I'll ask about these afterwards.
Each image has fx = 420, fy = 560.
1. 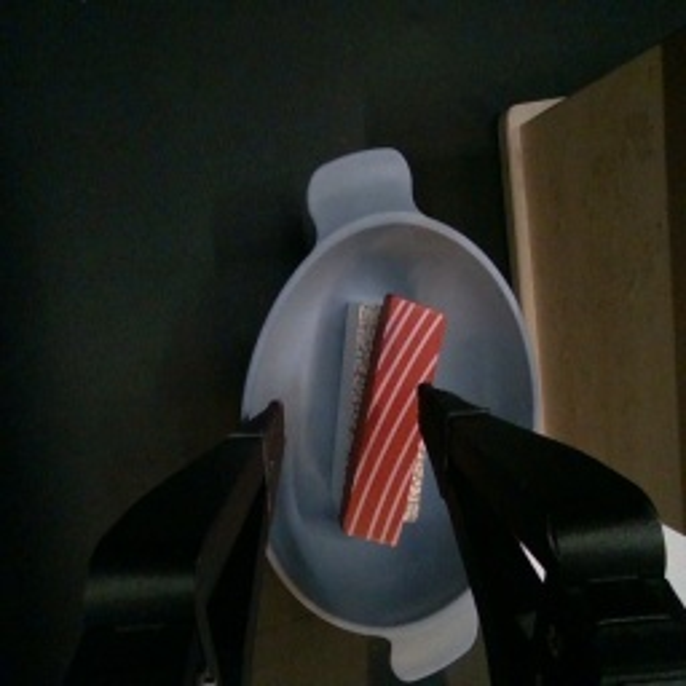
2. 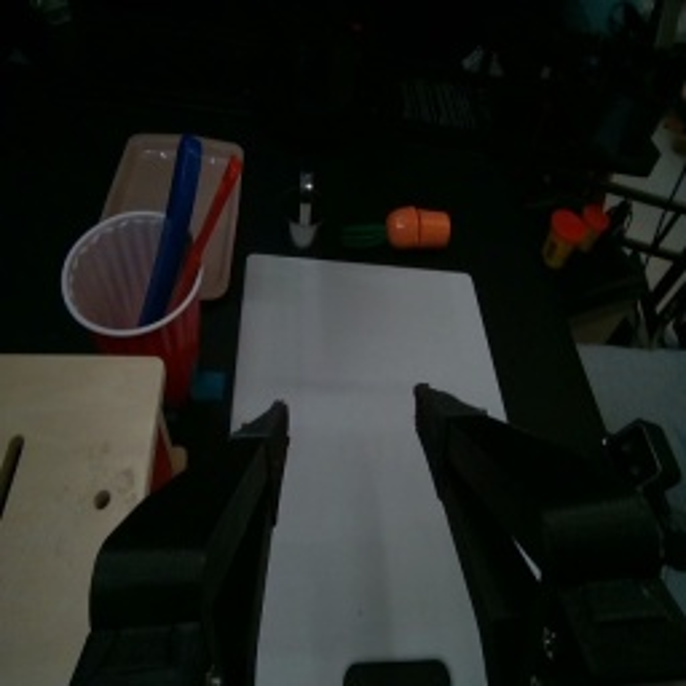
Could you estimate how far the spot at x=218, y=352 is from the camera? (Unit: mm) 445 mm.
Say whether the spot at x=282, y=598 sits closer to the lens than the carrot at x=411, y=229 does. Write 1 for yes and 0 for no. 1
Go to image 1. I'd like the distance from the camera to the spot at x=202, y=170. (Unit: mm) 200 mm.
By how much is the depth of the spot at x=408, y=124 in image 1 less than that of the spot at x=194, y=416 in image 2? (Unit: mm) 190 mm.
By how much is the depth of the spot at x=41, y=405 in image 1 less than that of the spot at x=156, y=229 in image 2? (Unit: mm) 175 mm.
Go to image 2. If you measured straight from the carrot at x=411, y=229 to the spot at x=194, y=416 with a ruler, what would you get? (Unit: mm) 313 mm.
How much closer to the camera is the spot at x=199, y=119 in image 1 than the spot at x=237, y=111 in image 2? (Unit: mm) 457 mm.
